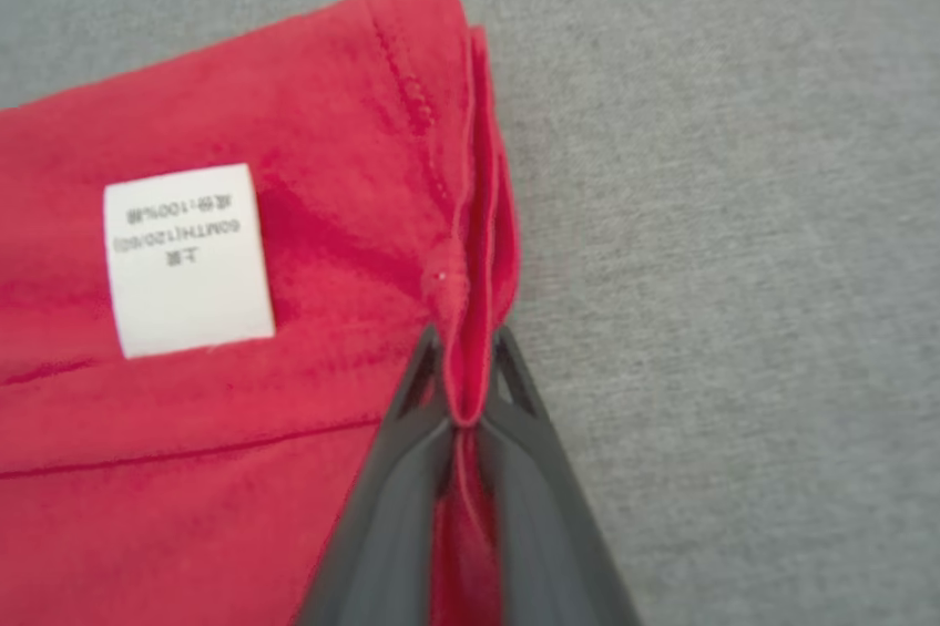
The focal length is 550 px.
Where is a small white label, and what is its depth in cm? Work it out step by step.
Location: (190, 289)
Edge pixels: (172, 174), (198, 347)
Apparent size = sqrt((198 - 172)^2 + (347 - 174)^2) = 175 px
Real size: about 3.3 cm
Distance from the camera = focal length * real size / apparent size = 550 * 3.3 / 175 = 10.4 cm
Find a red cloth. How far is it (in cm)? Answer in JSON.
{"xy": [37, 511], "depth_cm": 9.6}
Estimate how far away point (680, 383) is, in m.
0.10
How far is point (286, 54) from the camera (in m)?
0.13
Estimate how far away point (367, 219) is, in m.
0.11
